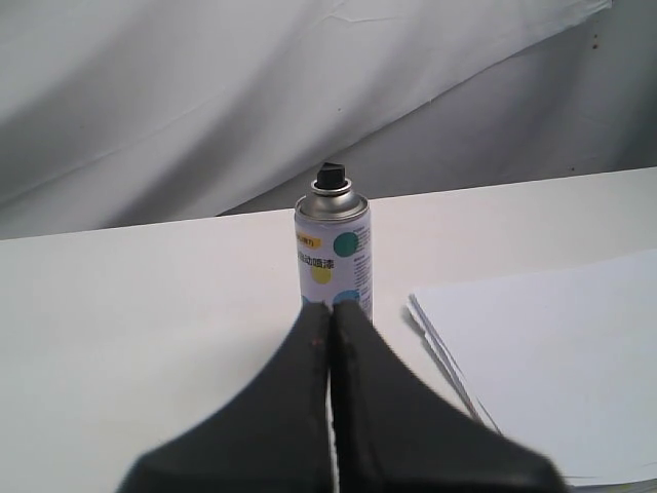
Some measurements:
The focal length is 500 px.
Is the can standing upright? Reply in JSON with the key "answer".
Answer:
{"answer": "yes"}
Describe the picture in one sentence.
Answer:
A spray can with colored dots stands on a pale tabletop beside a white sheet-like item, with draped light material behind and a dark gripper in the foreground.
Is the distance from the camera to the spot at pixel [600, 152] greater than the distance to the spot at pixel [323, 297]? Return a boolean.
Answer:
True
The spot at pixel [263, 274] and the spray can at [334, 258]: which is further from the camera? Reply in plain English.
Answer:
Measured from the camera, the farther of the spot at pixel [263, 274] and the spray can at [334, 258] is the spot at pixel [263, 274].
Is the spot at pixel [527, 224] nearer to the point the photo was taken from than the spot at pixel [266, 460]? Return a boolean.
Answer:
False
